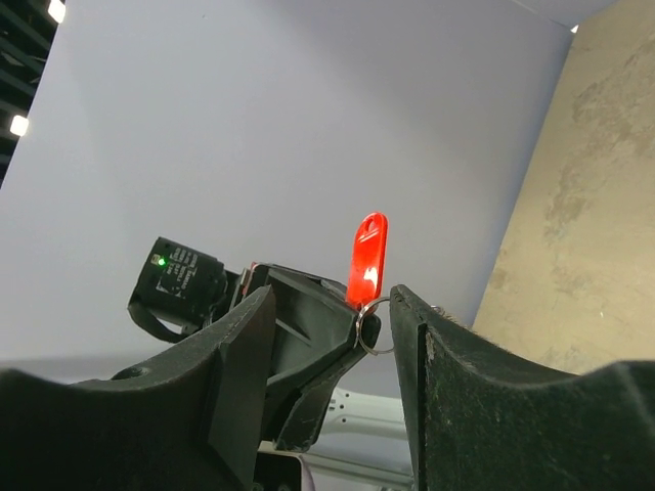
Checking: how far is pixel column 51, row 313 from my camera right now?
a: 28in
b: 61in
a
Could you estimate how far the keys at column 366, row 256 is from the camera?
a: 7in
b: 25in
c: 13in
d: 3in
a
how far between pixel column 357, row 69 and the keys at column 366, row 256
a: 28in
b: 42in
a
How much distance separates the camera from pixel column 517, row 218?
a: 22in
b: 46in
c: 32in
c
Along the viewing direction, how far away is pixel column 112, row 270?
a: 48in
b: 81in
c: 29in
c
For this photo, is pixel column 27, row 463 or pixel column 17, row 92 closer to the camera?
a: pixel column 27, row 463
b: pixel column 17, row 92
a
